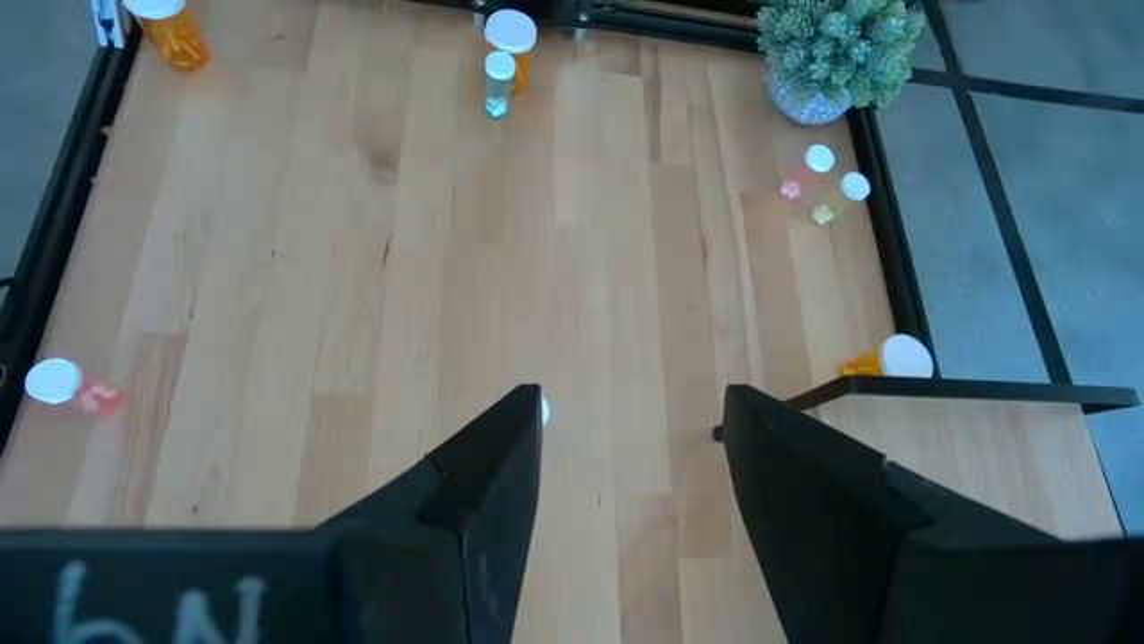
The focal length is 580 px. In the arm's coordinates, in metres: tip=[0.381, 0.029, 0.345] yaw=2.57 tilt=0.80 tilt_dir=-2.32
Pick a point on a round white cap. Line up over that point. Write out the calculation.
Round white cap: at (54, 381)
Spot straight below the gripper: (500, 542)
Gap right in the picture ≈ -0.284 m
Gap up in the picture ≈ 0.083 m
Picture right, in the arm's axes = (cos(yaw), sin(yaw)) = (cos(2.57), sin(2.57)) = (-0.841, 0.541)
Picture up, in the arm's axes = (-sin(yaw), cos(yaw)) = (-0.541, -0.841)
Move = gap right * picture right + gap up * picture up = -0.284 * (-0.841, 0.541) + 0.083 * (-0.541, -0.841) = (0.194, -0.223) m
Target = tip + move = (0.381, 0.029) + (0.194, -0.223) = (0.575, -0.194) m
Distance to move = sqrt(0.194^2 + (-0.223)^2) = 0.296 m
Lined up before moving (within 0.02 m)? 0.296 >= 0.02, so no
